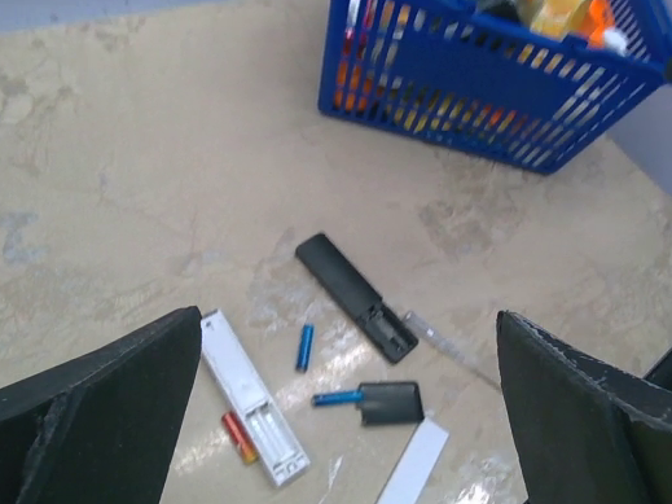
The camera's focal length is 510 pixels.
Along the viewing direction, how far away is the point at (601, 351)?
1) 53.7 cm
2) 28.7 cm
3) 100.2 cm
-> 1)
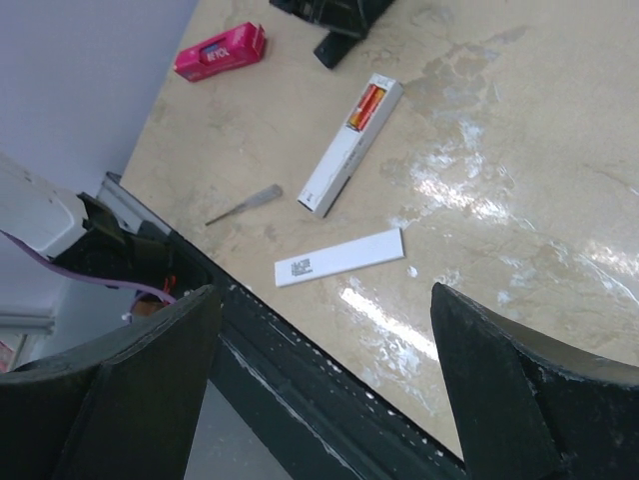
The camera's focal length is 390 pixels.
Along the viewing direction, how far away is the point at (302, 119)?
1) 46.4 cm
2) 87.6 cm
-> 1)
